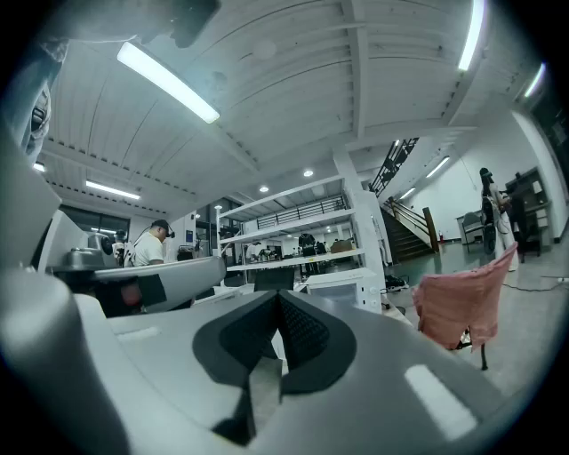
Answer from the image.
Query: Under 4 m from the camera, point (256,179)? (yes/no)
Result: Yes
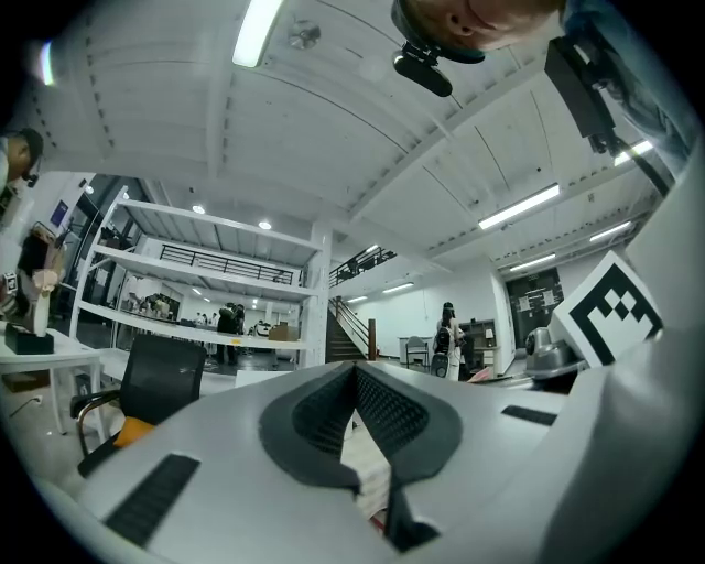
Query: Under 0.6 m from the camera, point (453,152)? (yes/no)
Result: No
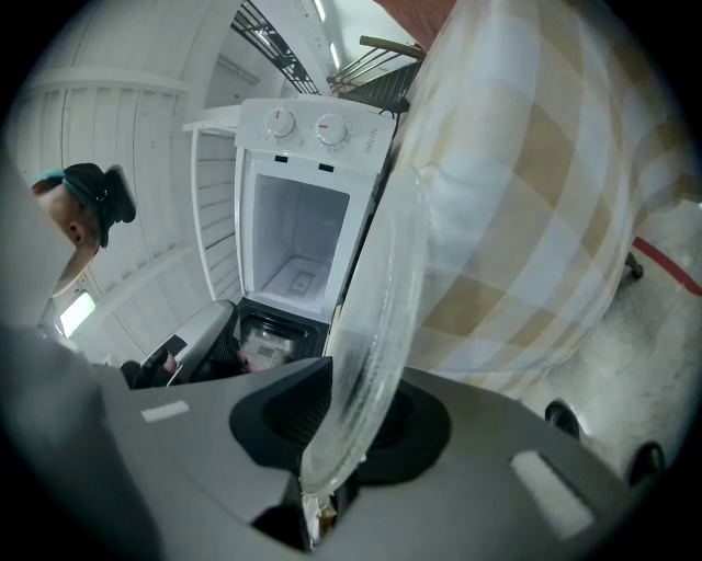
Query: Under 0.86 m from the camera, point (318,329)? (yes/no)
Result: Yes
